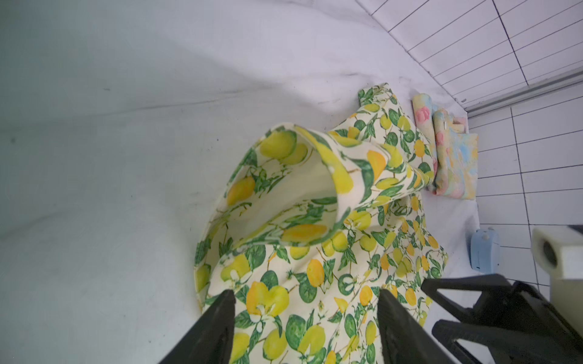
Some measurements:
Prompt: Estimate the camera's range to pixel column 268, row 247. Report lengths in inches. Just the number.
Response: 7.0

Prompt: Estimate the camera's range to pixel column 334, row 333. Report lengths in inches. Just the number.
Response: 8.0

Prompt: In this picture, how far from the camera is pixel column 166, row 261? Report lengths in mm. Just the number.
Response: 144

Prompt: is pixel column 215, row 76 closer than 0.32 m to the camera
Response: Yes

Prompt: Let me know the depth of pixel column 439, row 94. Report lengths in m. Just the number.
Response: 0.489

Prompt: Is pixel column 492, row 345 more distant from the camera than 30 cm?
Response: No

